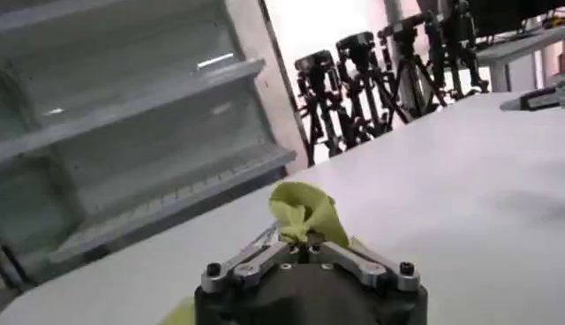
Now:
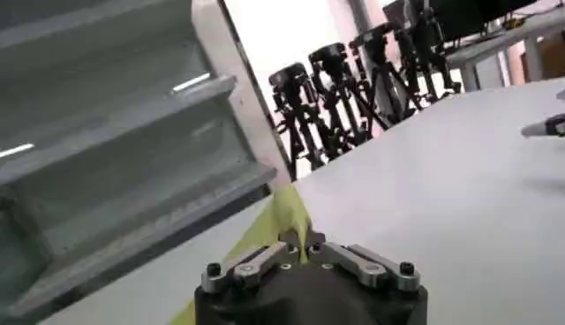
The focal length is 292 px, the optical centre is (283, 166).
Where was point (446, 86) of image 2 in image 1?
[473, 84]
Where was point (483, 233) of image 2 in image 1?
[480, 223]
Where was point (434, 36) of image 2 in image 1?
[467, 31]
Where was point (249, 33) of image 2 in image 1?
[278, 15]
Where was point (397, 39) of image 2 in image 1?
[427, 31]
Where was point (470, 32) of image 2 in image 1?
[506, 28]
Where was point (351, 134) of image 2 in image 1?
[371, 124]
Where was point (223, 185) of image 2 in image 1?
[243, 163]
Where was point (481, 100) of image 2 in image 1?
[503, 102]
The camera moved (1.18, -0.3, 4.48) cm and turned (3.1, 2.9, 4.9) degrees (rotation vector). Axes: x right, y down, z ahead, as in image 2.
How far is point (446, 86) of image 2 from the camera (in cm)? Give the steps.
Same point in image 1: (473, 84)
Lens distortion: small
Corrected for the turn = (473, 84) rotated by (-3.1, -2.9, -4.9) degrees = (443, 88)
Shift in x = 443 - 446 = -3 px, too small to triangulate
Estimated depth ≈ 145.6 cm
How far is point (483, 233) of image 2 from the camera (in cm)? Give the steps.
Same point in image 1: (480, 223)
Lens distortion: small
Corrected for the turn = (480, 223) rotated by (-3.1, -2.9, -4.9) degrees = (466, 221)
Shift in x = 466 - 483 = -17 px
Pixels from centre = 466 - 283 = 183 px
Depth = (focal length × move right - pixels from centre × move ahead) / shift = (292 × 1.18 - 183 × 4.48) / (-17) = (344.56 - 819.84) / (-17) = -475.28 / (-17) = 28.0 cm
